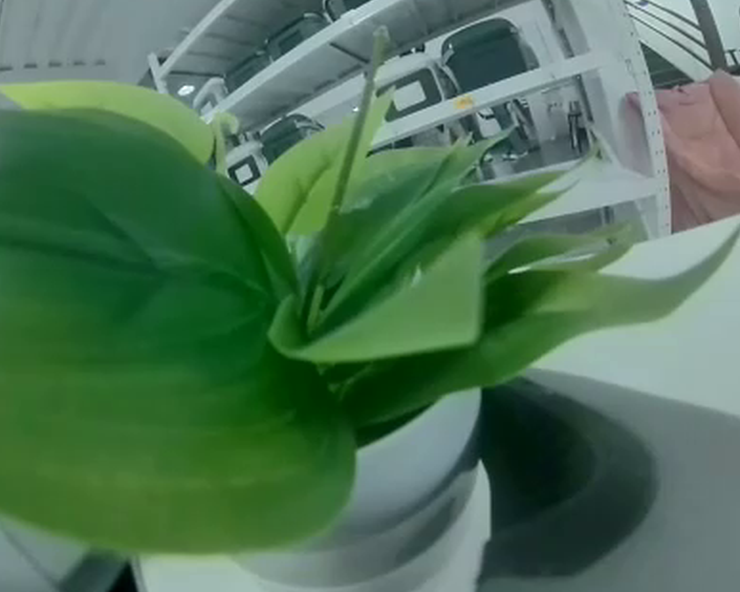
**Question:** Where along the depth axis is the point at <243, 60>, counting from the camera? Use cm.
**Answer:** 95.4 centimetres

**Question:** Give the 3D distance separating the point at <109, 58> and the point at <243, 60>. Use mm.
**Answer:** 2079 millimetres

